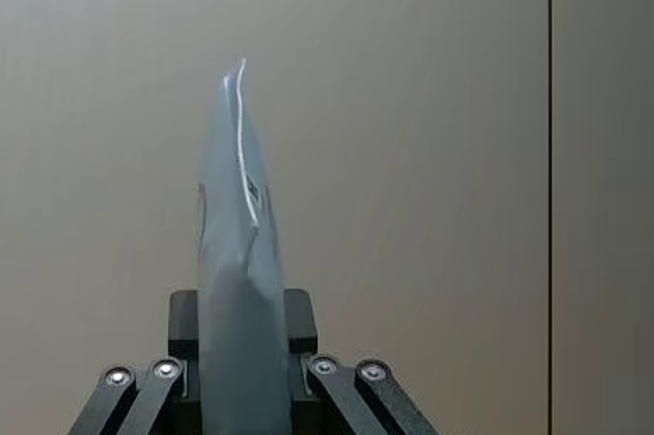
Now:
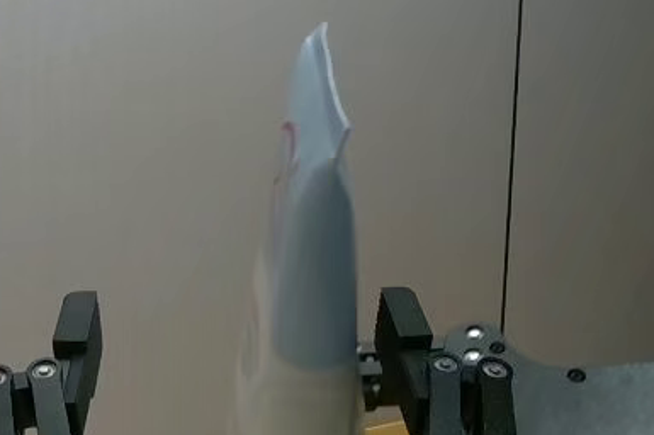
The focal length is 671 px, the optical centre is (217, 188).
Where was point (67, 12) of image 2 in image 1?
[103, 91]
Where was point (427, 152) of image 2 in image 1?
[463, 207]
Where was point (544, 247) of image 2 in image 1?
[588, 296]
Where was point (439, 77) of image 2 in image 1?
[472, 131]
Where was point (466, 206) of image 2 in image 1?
[506, 259]
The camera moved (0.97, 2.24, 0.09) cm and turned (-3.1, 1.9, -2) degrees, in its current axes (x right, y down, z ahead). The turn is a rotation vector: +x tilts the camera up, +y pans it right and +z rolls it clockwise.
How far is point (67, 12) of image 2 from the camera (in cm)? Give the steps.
Same point in image 1: (103, 91)
Lens distortion: small
Without the rotation = (103, 91) rotated by (3.1, -1.9, 2) degrees = (83, 48)
Shift in y = 48 − 12 = 36 px
Pixels from centre = 48 − 188 = -140 px
Depth = (focal length × move down − pixels from centre × move ahead) ÷ shift = (671 × 2.24 − (-140) × 0.09) ÷ 36 = (1503.04 − (-12.6)) ÷ 36 = 1515.64 ÷ 36 = 42.1 cm
